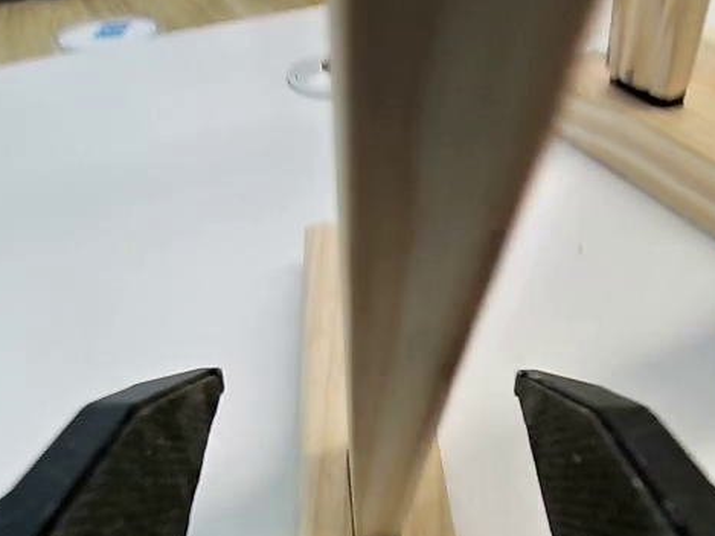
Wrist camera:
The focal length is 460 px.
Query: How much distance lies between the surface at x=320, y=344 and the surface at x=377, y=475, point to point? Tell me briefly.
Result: Just about 0.066m.
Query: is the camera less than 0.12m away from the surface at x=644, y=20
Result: no
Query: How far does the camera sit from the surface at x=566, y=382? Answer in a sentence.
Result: I'd estimate 0.084m.
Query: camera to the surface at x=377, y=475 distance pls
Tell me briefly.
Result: About 0.081m from the camera.
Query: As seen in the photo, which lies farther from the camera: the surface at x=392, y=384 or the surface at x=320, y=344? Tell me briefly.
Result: Probably the surface at x=320, y=344.
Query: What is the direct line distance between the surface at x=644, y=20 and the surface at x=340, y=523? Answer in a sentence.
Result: I'd say 0.243m.
